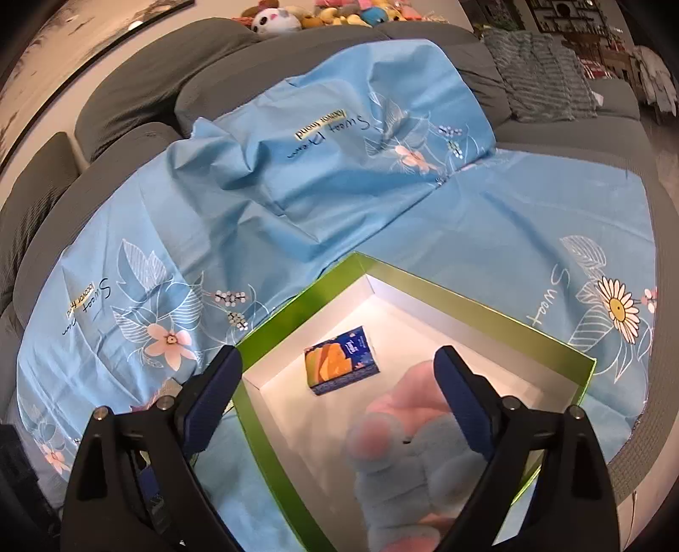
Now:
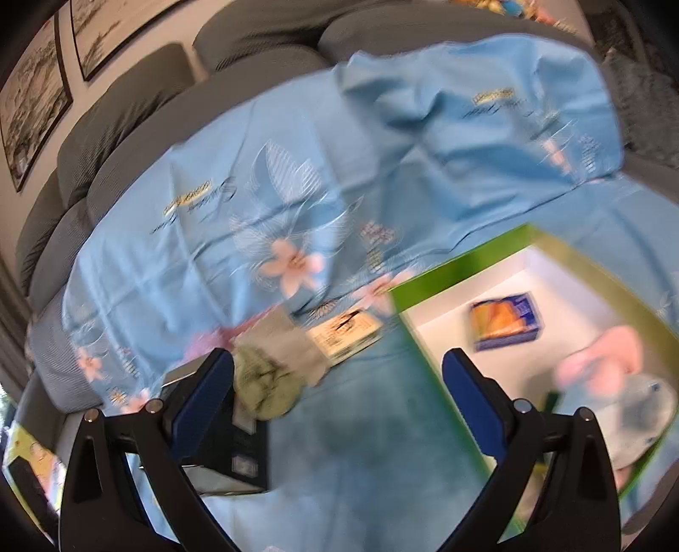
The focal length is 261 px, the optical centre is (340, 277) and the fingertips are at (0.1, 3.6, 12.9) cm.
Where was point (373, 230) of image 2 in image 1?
[226, 295]
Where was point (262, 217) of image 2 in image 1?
[134, 307]
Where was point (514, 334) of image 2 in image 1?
[346, 373]
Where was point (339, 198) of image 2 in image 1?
[183, 278]
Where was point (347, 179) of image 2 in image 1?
[185, 260]
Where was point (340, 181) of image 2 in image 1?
[178, 265]
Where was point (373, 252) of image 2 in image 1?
[235, 313]
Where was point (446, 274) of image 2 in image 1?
[286, 322]
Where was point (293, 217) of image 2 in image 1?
[155, 302]
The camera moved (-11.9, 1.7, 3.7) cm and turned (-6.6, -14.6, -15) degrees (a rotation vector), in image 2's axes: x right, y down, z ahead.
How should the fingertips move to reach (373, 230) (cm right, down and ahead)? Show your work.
Match in image 1: (226, 295)
Lens distortion: too large to triangulate
Estimated depth ≈ 36.0 cm
Right of the camera = (x − centre x) × depth / focal length = (373 − 340) × 36.0 / 261 = 4.6 cm
Down from the camera = (y − centre y) × depth / focal length = (230 − 277) × 36.0 / 261 = -6.5 cm
From the fingertips = (right, down, depth) − fingertips = (4.6, -6.5, 36.0) − (0.1, 3.6, 12.9) = (4.5, -10.1, 23.1) cm
Is that point where the fingertips would close? no
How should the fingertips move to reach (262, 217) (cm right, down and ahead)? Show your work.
Match in image 1: (134, 307)
Lens distortion: too large to triangulate
Estimated depth ≈ 33.5 cm
Right of the camera ≈ -10.5 cm
Down from the camera ≈ -8.2 cm
From the fingertips = (right, down, depth) − fingertips = (-10.5, -8.2, 33.5) − (0.1, 3.6, 12.9) = (-10.6, -11.8, 20.6) cm
Is that point where the fingertips would close? no
